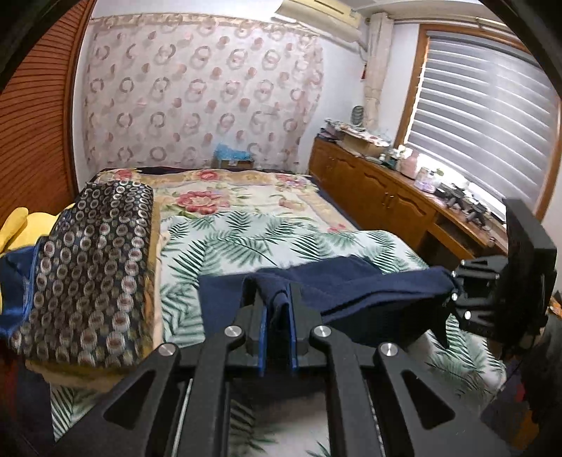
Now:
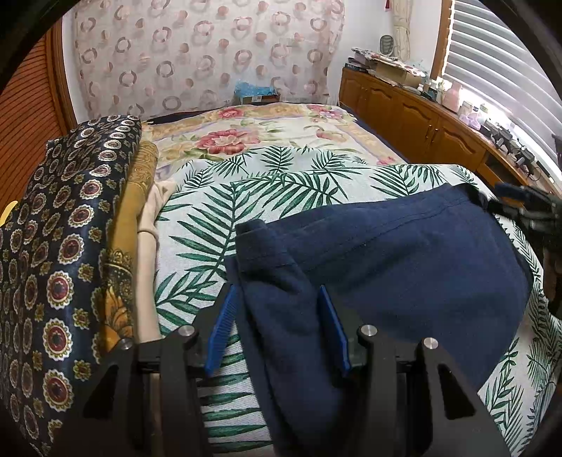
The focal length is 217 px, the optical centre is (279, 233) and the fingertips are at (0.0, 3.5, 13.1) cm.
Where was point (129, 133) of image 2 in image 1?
[149, 200]
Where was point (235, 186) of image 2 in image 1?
[206, 242]
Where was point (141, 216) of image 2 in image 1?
[155, 249]
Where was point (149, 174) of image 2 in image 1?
[158, 226]
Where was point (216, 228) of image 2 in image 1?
[194, 264]
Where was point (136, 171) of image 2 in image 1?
[153, 223]
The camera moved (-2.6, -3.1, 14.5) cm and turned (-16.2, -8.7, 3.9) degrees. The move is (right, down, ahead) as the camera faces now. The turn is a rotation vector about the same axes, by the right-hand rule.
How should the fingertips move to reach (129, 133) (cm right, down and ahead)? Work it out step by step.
Same point in image 1: (149, 200)
Lens distortion: too large to triangulate
Depth ~ 14.3 cm
Right of the camera ~ -13.3 cm
Down from the camera ~ -8.9 cm
Offset = (right, down, depth) - fingertips = (-13.3, -8.9, 14.3) - (0.0, 3.5, 13.1) = (-13.3, -12.4, 1.2) cm
Between the fingers? no
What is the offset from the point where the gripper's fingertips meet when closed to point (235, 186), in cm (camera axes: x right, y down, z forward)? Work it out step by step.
Same point in image 1: (206, 242)
Lens distortion: small
With the camera's turn undone = (206, 242) rotated by (16.2, 8.7, -3.9) degrees = (239, 184)
Disparity in x = 239 - 235 = 4 px, too small to triangulate
Depth ~ 20.9 cm
Right of the camera ~ -4.3 cm
Down from the camera ~ -4.7 cm
Offset = (right, down, depth) - fingertips = (-4.3, -4.7, 20.9) - (0.0, 3.5, 13.1) = (-4.3, -8.2, 7.8) cm
Between the fingers? no
